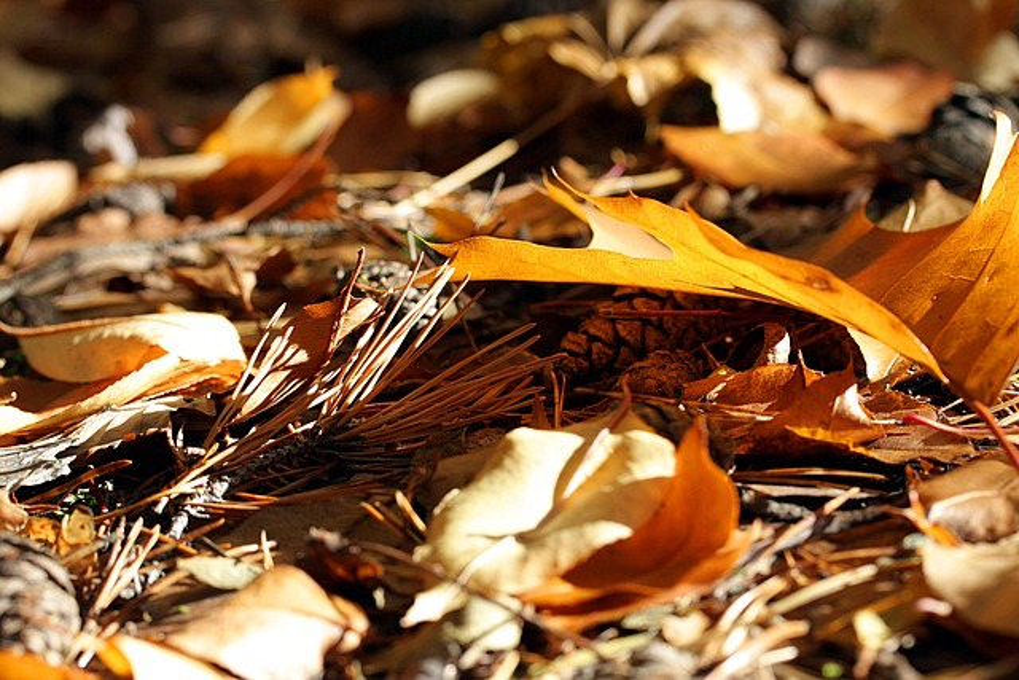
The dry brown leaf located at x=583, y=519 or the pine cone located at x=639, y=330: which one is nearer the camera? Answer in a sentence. Between the dry brown leaf located at x=583, y=519 and the pine cone located at x=639, y=330, the one that comes first in depth is the dry brown leaf.
